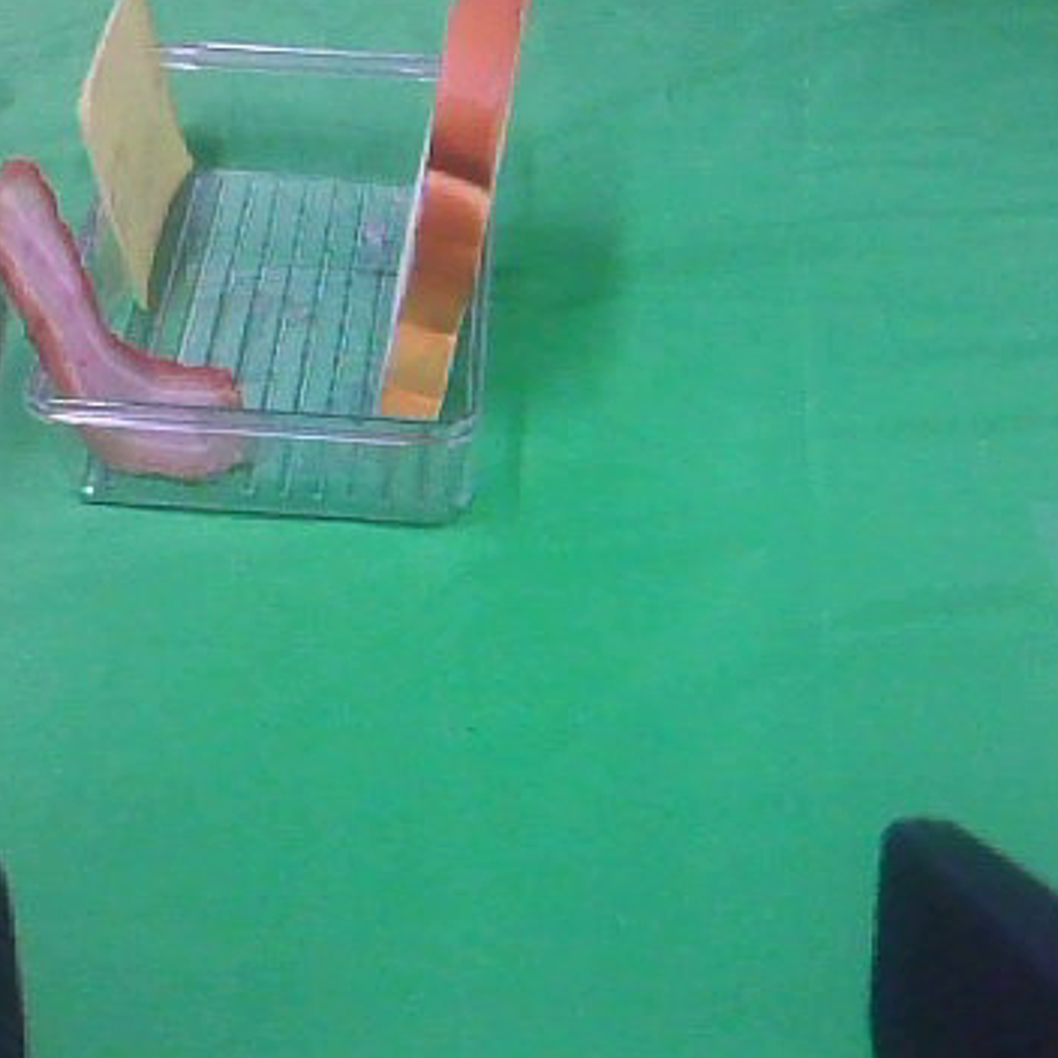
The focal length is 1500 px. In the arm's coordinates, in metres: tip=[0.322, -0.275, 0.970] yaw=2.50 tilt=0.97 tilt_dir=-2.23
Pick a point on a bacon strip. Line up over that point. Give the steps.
Bacon strip: at (94, 365)
Spot straight below the gripper: below the image
Error right in the image ≈ -0.087 m
Error up in the image ≈ 0.263 m
Image right, in the arm's axes = (cos(yaw), sin(yaw)) = (cos(2.50), sin(2.50)) = (-0.801, 0.598)
Image up, in the arm's axes = (-sin(yaw), cos(yaw)) = (-0.598, -0.801)
Move = error right * image right + error up * image up = -0.087 * (-0.801, 0.598) + 0.263 * (-0.598, -0.801) = (-0.088, -0.263) m
Target = tip + move = (0.322, -0.275) + (-0.088, -0.263) = (0.234, -0.538) m
Distance to move = sqrt((-0.088)^2 + (-0.263)^2) = 0.277 m
Lined up before the move (within 0.02 m)? 0.277 >= 0.02, so no
